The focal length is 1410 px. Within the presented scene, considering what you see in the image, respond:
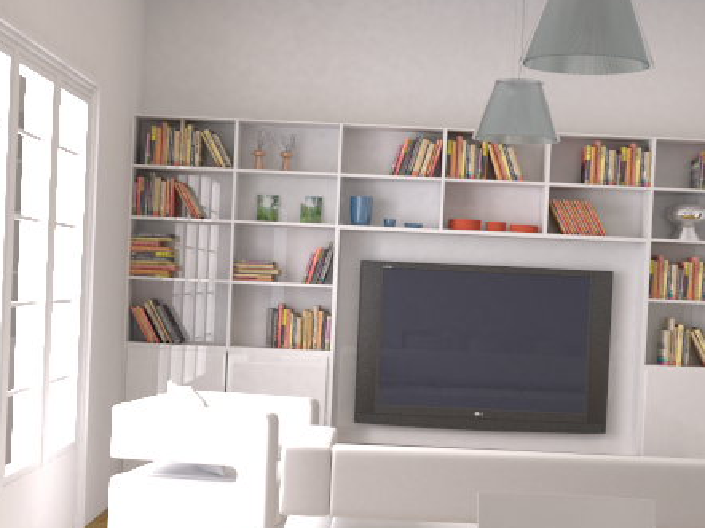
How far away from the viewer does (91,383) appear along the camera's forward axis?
813 centimetres

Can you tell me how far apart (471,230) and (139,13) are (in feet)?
8.39

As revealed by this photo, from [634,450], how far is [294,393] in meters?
2.24

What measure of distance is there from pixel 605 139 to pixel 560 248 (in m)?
0.76

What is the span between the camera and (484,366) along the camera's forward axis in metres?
9.26

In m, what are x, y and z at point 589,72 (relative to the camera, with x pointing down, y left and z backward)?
(-0.69, -0.85, -5.09)

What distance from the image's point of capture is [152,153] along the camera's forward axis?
9.17m

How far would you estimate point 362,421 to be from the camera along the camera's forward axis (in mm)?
9278

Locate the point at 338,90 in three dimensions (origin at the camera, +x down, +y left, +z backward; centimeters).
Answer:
(-116, 9, -948)

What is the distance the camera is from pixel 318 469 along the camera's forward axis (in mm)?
5252

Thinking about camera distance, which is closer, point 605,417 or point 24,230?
point 24,230

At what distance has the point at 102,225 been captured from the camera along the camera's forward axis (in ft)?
27.2

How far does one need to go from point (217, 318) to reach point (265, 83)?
1.59 m

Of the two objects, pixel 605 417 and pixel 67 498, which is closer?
pixel 67 498

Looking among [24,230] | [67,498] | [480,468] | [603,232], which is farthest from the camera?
[603,232]

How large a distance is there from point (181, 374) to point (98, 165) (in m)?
1.65

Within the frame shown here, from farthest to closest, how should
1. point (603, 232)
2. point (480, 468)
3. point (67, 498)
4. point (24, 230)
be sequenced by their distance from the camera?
point (603, 232)
point (67, 498)
point (24, 230)
point (480, 468)

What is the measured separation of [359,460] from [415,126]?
418 centimetres

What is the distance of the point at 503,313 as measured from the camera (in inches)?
365

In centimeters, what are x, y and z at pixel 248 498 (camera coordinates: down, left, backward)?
(110, 49, -658)

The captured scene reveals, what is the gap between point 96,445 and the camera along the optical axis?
8.34 meters

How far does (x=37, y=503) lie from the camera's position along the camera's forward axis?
6.93 meters

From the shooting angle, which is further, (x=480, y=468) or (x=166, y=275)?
(x=166, y=275)
